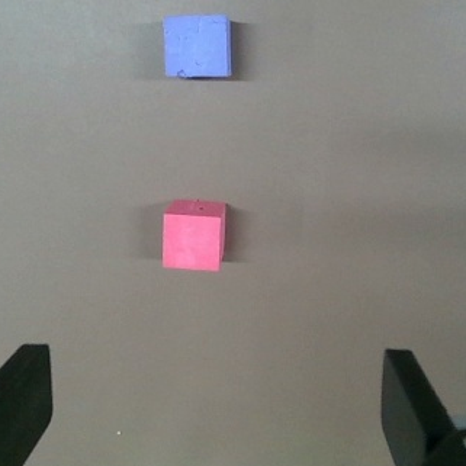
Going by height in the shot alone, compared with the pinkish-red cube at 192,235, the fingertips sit lower.
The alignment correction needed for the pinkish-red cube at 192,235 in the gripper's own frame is 2.1 in to the left and 1.7 in down.
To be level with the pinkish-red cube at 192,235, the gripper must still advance 16.5 in.
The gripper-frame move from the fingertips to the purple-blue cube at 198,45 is 1.7 in to the left, 5.8 in up and 15.7 in forward.
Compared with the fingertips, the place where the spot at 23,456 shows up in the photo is lower.
